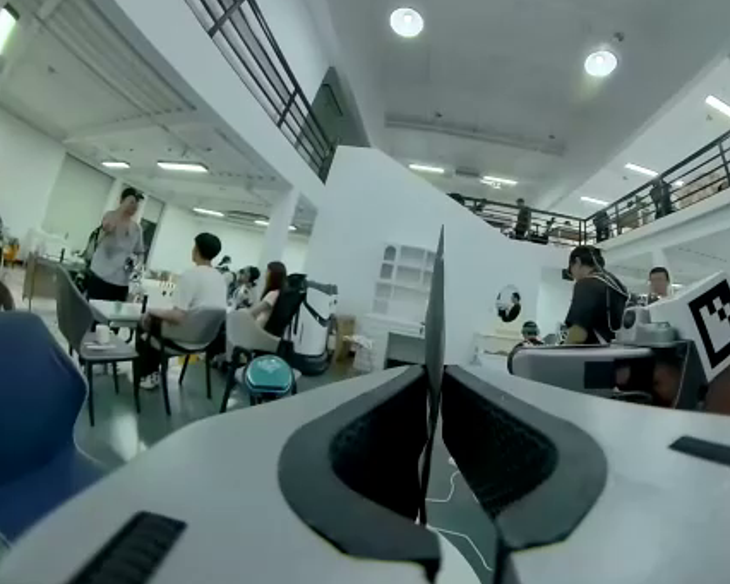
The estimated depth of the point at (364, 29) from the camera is 143 inches.
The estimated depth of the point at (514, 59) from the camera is 129 inches.
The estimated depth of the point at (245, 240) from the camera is 314 inches.
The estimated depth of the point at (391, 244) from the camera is 174 inches.
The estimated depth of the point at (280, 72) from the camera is 116 inches.
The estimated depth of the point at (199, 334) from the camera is 75 inches.
